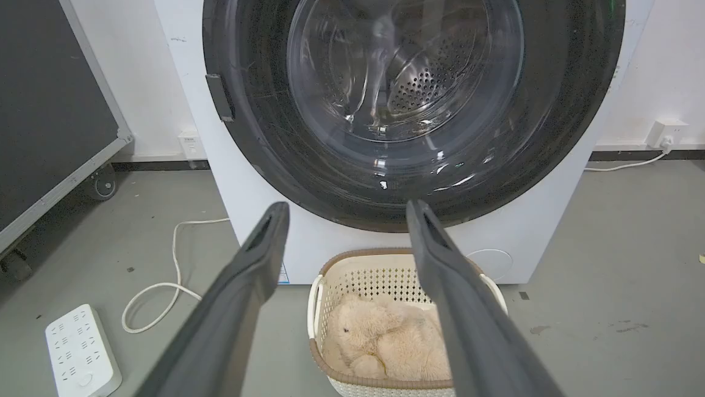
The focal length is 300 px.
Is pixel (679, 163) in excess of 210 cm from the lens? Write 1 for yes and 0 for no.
0
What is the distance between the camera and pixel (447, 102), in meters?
~0.452 m
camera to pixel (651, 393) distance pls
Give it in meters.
~0.483 m
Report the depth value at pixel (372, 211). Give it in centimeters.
~47.4 cm
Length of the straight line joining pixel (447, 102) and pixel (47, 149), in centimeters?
~104.9 cm
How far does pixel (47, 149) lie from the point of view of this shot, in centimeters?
~79.5 cm
